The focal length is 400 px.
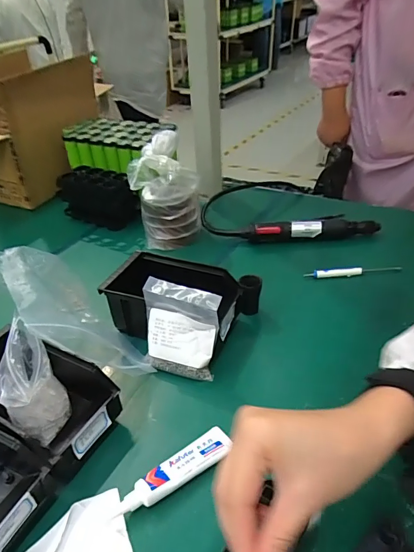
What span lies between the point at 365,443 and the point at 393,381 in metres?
0.063

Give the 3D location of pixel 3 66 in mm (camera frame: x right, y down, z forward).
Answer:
(-480, -479, 975)

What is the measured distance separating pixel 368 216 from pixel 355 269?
0.185 meters

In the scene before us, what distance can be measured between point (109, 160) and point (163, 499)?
703mm

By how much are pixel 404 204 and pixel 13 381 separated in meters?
1.168

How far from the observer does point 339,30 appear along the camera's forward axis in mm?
1060

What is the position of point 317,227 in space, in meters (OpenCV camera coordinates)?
(0.195, -0.079, 0.736)

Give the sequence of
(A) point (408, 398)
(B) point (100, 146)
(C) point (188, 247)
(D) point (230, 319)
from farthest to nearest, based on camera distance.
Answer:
(B) point (100, 146) > (C) point (188, 247) > (D) point (230, 319) > (A) point (408, 398)

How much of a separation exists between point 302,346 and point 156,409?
221mm

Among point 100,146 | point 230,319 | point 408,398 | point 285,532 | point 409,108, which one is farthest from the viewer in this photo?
point 409,108

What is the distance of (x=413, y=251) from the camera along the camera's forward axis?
2.309 feet

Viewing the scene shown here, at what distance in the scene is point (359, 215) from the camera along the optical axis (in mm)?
798

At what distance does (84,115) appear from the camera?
3.337 ft

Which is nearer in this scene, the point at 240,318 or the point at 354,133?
the point at 240,318

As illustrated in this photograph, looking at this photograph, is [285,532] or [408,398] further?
[408,398]

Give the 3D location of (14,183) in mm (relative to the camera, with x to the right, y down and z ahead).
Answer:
(-435, -201, 902)

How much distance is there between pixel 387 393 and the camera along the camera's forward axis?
0.920 ft

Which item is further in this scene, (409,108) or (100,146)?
(409,108)

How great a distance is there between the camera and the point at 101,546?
31.3 centimetres

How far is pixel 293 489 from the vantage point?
8.93 inches

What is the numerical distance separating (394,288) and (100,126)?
2.303 feet

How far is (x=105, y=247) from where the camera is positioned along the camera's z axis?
30.52 inches

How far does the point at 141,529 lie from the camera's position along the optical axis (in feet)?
1.064
